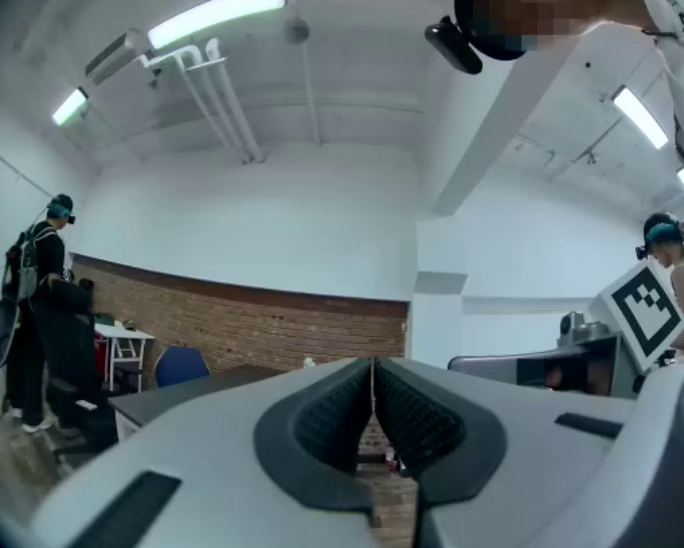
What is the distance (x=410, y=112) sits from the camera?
5.427ft

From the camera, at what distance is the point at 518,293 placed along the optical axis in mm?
1633

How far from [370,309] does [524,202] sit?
7.626ft

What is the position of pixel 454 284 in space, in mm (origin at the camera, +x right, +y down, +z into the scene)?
(957, 99, 1581)

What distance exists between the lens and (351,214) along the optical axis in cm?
194.4

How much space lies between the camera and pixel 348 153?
214.3 cm

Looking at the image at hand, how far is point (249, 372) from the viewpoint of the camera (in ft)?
5.14

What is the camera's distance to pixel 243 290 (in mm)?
1990

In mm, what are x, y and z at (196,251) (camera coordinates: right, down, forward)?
(-1550, -209, 1974)

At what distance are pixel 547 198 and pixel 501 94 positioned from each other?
2.40 m

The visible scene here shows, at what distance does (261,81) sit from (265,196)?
4.295 ft

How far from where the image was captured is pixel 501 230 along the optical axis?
5.854 ft

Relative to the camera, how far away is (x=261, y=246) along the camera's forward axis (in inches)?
76.01

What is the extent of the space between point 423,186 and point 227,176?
7.383ft

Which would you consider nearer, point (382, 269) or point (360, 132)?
point (382, 269)

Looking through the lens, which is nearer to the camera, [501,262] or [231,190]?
[501,262]

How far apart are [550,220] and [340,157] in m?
2.78

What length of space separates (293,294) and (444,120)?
2.01 meters

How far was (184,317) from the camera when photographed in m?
1.97

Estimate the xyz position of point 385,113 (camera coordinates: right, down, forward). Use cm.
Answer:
(40.9, -167.7, 173.0)

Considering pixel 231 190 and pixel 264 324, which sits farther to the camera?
pixel 231 190
